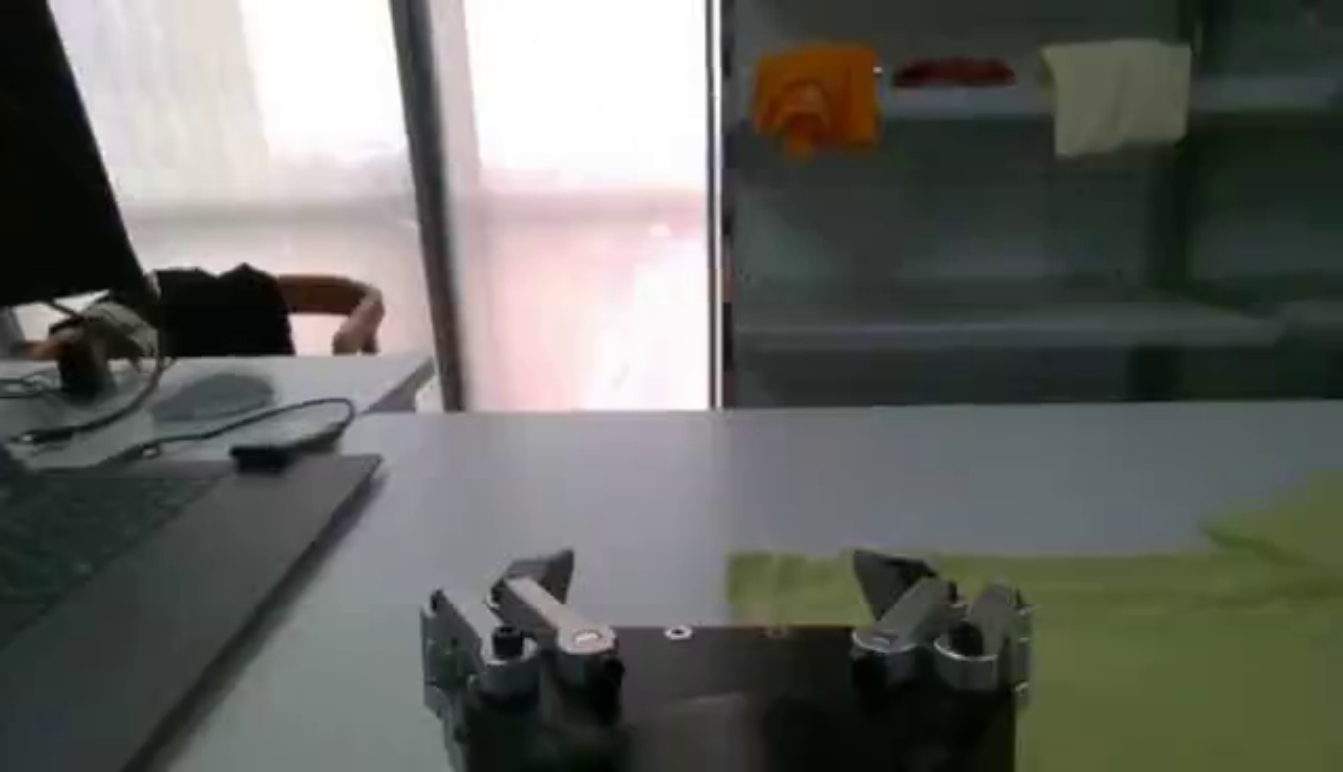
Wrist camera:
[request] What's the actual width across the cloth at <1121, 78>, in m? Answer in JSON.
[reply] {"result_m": 0.197}
